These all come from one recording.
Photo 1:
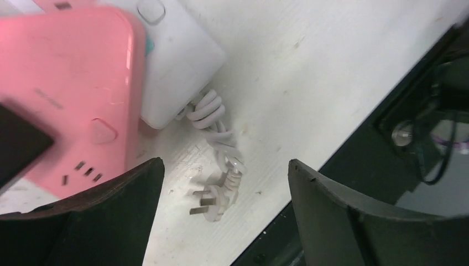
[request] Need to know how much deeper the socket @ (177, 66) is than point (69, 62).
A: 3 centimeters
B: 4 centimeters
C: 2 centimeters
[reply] B
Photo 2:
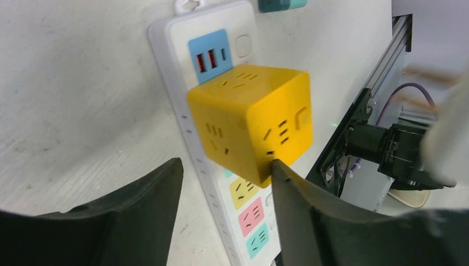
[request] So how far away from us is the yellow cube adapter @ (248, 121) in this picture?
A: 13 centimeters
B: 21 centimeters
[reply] A
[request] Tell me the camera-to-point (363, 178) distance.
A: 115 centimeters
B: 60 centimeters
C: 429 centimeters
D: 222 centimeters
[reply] B
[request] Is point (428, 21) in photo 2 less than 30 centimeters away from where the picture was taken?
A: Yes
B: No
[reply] B
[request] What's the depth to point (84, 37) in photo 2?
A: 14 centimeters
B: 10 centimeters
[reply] A
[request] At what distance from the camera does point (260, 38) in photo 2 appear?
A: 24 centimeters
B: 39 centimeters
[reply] A
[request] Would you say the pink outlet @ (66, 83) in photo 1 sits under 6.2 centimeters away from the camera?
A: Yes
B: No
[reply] B
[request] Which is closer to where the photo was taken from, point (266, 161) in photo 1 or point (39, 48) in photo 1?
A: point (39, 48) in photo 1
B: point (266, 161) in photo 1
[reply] A
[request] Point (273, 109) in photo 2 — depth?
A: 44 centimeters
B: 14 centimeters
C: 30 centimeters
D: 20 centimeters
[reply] B
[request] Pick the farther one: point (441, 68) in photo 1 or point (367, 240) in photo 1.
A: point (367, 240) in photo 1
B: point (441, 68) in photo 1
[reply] B
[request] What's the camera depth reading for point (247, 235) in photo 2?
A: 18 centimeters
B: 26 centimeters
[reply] B
